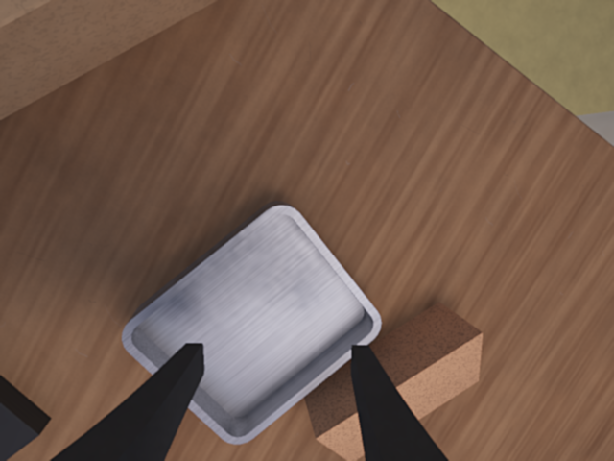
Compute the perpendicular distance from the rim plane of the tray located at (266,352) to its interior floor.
1.4 centimetres

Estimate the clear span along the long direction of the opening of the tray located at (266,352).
8.7 centimetres

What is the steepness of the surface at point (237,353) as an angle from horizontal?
0°

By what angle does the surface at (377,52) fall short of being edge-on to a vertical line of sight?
90°

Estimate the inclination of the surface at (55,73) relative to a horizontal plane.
90°

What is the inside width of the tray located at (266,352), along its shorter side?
7.3 centimetres

